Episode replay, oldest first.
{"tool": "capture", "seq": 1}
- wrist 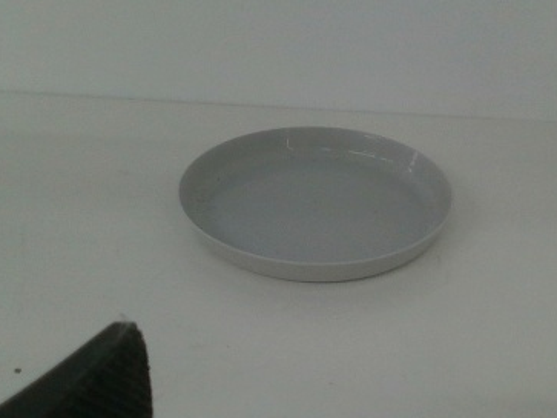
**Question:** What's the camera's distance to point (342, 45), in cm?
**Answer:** 59.4

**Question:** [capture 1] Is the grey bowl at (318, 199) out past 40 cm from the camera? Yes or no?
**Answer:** Yes

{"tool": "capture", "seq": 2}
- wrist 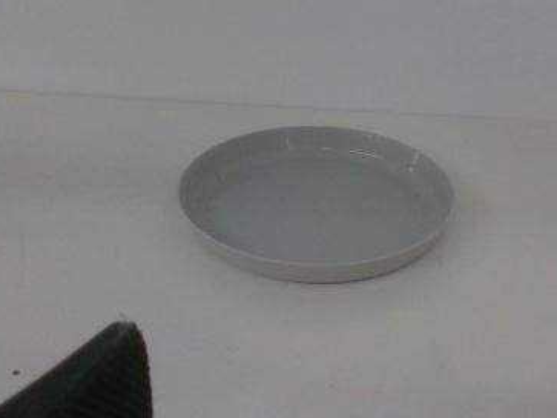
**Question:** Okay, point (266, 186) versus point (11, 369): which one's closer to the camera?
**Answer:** point (11, 369)

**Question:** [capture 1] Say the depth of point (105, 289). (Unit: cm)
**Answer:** 39.9

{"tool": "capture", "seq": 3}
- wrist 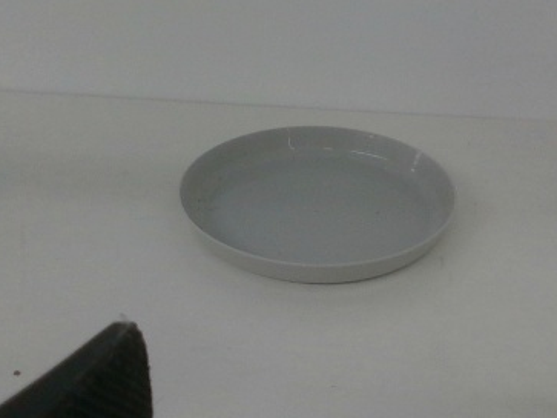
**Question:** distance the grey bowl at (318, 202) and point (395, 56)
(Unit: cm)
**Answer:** 18.7

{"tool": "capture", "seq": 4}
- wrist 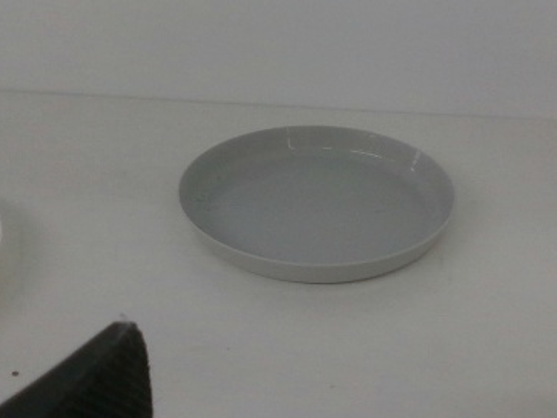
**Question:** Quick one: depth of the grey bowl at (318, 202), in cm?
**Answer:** 47.8

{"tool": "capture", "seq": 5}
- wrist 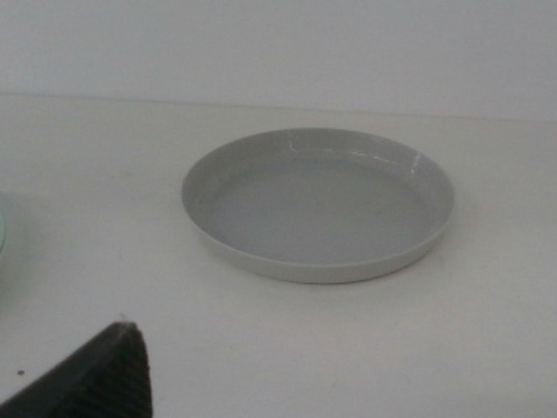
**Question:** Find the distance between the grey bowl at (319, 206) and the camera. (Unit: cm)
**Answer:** 47.3

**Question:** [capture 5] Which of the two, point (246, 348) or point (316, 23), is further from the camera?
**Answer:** point (316, 23)

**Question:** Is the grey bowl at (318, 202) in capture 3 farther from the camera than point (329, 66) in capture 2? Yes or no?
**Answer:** No

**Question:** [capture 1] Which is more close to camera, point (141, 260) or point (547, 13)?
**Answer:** point (141, 260)

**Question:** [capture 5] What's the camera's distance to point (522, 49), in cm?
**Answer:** 58.0

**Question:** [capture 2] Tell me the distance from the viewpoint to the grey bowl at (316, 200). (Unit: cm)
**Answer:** 48.1

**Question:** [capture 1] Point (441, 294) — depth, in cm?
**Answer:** 39.8

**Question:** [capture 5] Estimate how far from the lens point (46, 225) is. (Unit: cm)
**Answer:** 45.8

